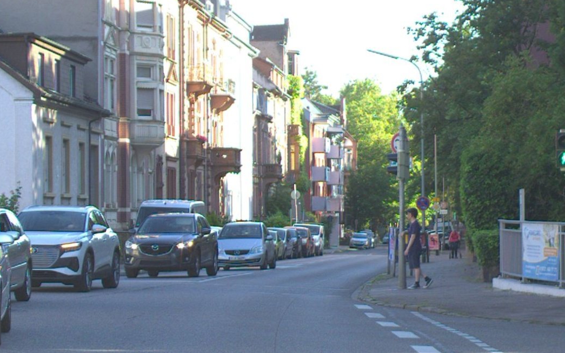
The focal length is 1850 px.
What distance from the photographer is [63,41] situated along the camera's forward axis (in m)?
65.6

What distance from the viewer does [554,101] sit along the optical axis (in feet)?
143

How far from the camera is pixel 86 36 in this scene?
74625 mm

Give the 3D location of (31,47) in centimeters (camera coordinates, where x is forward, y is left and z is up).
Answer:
(6366, 859, 438)

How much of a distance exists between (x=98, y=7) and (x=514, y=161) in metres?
34.1

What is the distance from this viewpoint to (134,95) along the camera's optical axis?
3079 inches

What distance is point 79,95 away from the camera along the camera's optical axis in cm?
6516

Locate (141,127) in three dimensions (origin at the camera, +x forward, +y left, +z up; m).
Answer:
(79.07, 6.00, 2.08)

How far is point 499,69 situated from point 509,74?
13.5 inches

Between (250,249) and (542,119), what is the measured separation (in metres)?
17.1

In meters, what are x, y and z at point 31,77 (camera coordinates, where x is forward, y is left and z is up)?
(63.06, 8.51, 3.33)

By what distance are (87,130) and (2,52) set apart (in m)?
6.55

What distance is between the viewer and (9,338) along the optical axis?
60.4 feet

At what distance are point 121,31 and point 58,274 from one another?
4264 cm

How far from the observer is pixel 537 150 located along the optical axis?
43.8 m

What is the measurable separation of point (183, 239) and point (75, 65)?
23.5 m

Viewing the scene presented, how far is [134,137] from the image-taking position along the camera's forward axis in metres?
77.9

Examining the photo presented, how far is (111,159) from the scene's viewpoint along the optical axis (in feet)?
244
